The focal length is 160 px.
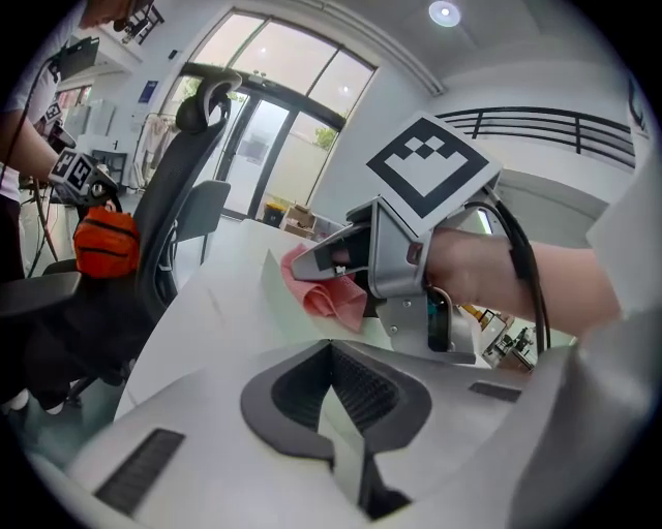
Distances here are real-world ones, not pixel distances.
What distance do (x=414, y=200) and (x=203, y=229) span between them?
3.963 feet

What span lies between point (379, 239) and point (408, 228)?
0.089 feet

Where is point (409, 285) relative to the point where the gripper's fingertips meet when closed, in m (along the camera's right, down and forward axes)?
(0.058, -0.036, 0.011)

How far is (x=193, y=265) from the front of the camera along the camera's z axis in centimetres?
142.7

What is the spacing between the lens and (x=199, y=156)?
0.196 metres

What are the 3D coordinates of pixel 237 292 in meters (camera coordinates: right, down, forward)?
(-0.128, 0.040, 0.199)

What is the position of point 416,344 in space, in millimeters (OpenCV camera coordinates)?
(80, 74, 124)

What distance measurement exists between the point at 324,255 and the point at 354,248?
0.090 ft

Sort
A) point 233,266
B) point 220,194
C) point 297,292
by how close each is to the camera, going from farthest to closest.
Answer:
point 220,194 > point 233,266 > point 297,292

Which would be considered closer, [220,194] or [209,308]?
[209,308]

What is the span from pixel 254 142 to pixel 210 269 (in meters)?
3.290

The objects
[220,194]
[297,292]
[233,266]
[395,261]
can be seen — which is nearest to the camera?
[395,261]

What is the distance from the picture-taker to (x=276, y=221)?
109.72 inches

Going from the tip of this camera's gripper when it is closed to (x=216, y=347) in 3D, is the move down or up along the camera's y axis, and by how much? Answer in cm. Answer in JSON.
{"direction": "down", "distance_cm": 2.6}

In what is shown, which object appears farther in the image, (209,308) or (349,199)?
(349,199)

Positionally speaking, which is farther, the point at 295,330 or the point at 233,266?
the point at 233,266

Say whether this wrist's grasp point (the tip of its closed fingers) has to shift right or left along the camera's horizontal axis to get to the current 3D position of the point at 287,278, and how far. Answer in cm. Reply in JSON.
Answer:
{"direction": "left", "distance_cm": 5.7}

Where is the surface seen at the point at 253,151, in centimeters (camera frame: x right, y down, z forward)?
(-139.1, -210.0, 235.8)

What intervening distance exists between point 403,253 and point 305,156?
3405 millimetres

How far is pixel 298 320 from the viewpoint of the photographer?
206 mm

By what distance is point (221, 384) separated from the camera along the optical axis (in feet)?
0.308

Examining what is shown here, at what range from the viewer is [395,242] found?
122mm

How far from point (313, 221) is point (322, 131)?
191.7 cm

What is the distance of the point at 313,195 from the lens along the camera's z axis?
288.3cm

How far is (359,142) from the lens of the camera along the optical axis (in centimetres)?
262.5

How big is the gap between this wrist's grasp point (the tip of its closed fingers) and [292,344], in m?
0.085

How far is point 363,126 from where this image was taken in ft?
8.177
